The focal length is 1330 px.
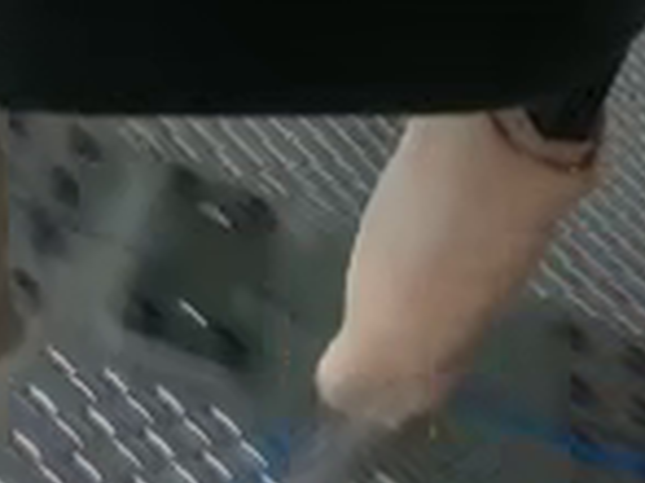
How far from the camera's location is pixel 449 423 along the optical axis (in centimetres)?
49.0

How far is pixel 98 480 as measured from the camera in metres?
0.403

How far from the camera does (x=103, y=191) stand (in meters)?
0.502

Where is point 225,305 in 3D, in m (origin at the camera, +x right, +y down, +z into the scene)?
(-0.034, 0.023, 0.481)

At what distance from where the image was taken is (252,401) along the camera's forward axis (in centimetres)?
45.5

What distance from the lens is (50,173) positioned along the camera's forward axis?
0.496 meters

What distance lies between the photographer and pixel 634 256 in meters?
0.623

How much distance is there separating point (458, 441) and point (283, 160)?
0.147m

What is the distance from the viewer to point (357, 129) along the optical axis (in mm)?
607

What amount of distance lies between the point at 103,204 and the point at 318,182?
0.106m

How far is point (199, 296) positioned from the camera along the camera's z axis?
0.477 meters

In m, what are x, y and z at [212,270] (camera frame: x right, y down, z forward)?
(-0.040, 0.011, 0.490)

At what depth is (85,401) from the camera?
16.63 inches

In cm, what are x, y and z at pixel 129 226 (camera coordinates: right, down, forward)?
(-7.1, -0.6, 49.2)
